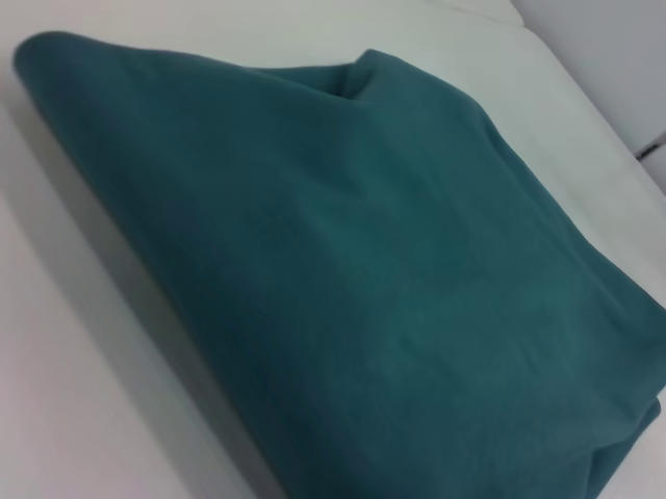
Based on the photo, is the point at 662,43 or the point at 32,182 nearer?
the point at 32,182

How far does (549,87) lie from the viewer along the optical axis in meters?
0.627

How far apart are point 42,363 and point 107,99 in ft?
0.300

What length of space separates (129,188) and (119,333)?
4.6 cm

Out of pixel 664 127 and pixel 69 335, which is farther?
pixel 664 127

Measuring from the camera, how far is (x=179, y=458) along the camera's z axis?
0.592 feet

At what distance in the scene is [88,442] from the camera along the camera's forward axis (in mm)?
168

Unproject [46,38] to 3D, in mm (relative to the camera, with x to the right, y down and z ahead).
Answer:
(-95, -73, 217)

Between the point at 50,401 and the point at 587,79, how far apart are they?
0.692 meters

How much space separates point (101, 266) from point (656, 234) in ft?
1.688

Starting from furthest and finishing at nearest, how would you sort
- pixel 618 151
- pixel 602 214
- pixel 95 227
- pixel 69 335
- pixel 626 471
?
pixel 618 151 > pixel 602 214 > pixel 626 471 > pixel 95 227 > pixel 69 335

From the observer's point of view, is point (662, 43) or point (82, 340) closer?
point (82, 340)

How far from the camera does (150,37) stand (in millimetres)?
283

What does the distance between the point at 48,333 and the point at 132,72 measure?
0.103 meters

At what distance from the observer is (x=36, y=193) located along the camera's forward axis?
20.1 cm

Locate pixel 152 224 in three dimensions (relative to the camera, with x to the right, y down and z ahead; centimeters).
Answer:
(-5.5, -0.9, 20.1)

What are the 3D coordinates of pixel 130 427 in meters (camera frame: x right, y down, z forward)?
(-0.054, 0.048, 0.177)

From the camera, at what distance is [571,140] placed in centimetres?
57.3

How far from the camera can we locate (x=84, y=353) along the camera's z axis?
0.181 m

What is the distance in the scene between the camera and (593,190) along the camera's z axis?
0.533 m

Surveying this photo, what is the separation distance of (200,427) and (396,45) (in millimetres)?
341

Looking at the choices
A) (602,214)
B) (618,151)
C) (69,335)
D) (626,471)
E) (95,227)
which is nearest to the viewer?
(69,335)

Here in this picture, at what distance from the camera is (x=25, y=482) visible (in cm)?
15.3
